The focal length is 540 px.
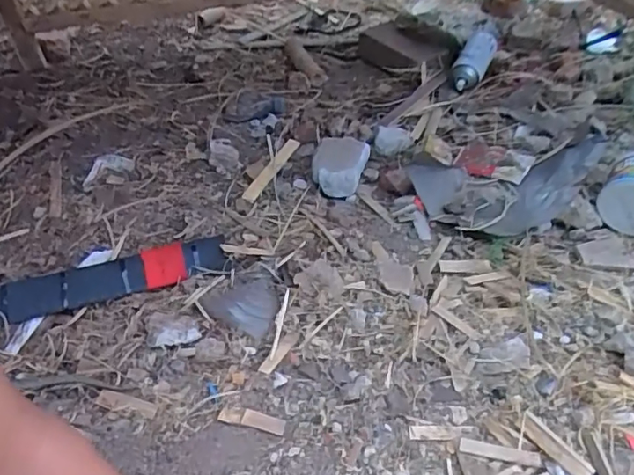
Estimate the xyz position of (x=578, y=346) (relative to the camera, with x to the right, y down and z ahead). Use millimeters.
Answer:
(289, 121, 591)

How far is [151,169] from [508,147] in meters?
0.598

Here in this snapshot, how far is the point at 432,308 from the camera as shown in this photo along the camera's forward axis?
629mm

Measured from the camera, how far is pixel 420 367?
0.591 meters

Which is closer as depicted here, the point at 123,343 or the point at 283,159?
the point at 123,343

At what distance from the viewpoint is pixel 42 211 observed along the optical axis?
826mm

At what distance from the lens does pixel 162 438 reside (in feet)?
1.792

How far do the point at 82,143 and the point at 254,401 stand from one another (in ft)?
2.013

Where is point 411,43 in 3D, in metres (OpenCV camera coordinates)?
(0.185, -0.378, 1.043)

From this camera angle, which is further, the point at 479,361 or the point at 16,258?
the point at 16,258

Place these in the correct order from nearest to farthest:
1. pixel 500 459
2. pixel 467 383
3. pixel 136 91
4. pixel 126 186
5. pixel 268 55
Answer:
1. pixel 500 459
2. pixel 467 383
3. pixel 126 186
4. pixel 136 91
5. pixel 268 55

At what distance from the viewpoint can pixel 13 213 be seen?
81.9 cm

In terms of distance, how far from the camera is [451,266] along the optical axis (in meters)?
0.700

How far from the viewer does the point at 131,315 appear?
0.651m

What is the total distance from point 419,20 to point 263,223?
0.581 m

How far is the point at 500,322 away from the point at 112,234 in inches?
21.53

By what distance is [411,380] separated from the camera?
58.4 centimetres

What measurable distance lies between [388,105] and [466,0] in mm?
578

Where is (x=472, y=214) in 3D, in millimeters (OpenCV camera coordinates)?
(231, -35, 796)

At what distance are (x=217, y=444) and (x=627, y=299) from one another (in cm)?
50.5

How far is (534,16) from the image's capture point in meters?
1.309

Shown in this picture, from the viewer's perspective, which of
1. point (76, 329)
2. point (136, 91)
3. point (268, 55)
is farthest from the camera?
point (268, 55)

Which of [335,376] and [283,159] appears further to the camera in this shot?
[283,159]
